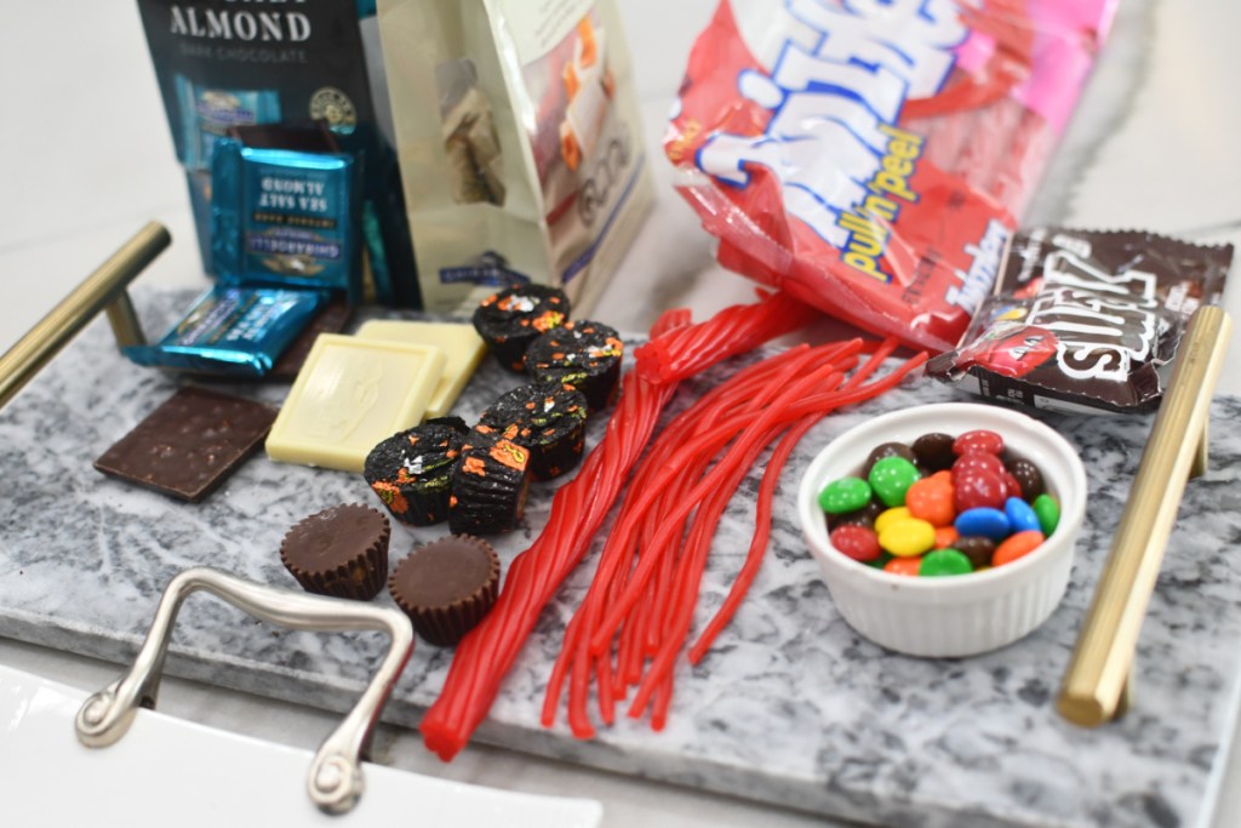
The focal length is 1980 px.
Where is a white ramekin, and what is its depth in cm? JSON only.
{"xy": [948, 597], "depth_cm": 52.4}
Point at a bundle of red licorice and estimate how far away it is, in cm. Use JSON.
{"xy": [656, 513], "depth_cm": 60.4}
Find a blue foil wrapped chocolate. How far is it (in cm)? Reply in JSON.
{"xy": [287, 216], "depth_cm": 71.9}
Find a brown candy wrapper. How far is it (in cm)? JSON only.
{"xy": [1085, 320], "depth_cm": 63.0}
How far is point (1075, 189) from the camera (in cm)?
77.8
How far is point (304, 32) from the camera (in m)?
0.68
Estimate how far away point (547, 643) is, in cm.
57.3
